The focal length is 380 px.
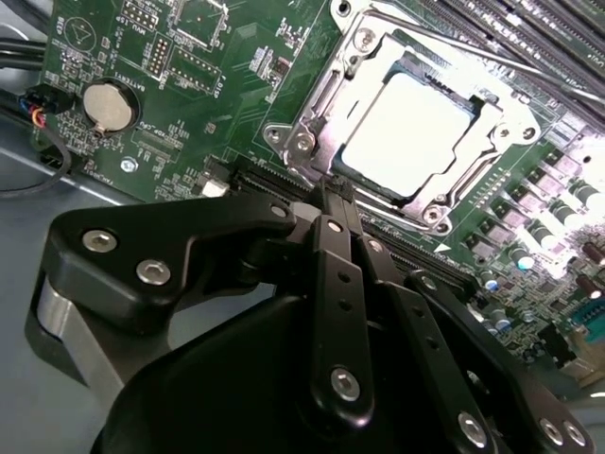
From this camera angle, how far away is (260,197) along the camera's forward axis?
11.5 cm

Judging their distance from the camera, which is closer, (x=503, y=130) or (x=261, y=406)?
(x=261, y=406)

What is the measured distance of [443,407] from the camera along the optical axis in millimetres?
67

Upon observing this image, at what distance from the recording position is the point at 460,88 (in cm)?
14.8

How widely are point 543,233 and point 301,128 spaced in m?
0.13

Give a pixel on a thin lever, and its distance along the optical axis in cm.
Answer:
(444, 43), 14.0 cm

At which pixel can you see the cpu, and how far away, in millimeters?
(406,132), 153 millimeters

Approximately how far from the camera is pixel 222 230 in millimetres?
93

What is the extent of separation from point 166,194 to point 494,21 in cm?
15.6

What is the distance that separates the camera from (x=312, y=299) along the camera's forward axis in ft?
0.28

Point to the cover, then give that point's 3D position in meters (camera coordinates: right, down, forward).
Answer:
[501,117], at (0.082, -0.044, 0.152)

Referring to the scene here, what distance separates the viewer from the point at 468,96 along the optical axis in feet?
0.49

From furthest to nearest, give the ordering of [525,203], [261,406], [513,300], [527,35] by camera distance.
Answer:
1. [513,300]
2. [525,203]
3. [527,35]
4. [261,406]

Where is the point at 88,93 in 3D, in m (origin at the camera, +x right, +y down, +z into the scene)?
(-0.087, -0.054, 0.152)

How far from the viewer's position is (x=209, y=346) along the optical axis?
0.07 m

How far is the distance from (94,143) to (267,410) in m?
0.16

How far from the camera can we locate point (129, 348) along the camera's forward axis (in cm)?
6.8

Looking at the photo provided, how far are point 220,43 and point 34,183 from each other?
10.4 centimetres

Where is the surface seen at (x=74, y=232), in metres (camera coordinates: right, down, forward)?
(-0.044, 0.001, 0.071)

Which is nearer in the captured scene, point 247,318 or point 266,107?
point 247,318
